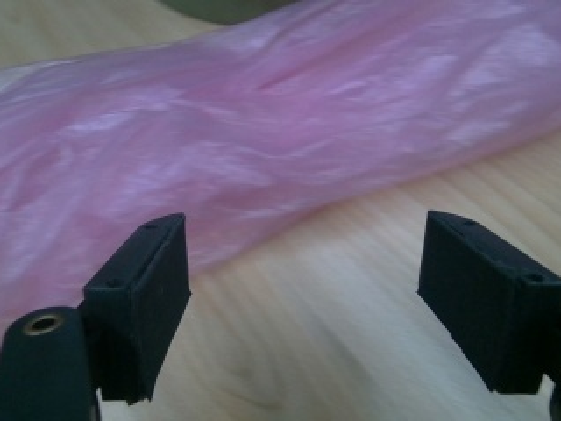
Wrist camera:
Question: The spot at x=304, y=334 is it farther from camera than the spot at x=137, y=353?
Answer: yes

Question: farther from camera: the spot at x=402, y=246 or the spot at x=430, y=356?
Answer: spot at x=402, y=246

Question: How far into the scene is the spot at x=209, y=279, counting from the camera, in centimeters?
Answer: 14

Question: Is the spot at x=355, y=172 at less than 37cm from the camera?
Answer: yes

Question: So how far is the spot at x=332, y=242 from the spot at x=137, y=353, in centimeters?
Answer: 10

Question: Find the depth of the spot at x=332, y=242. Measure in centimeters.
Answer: 15

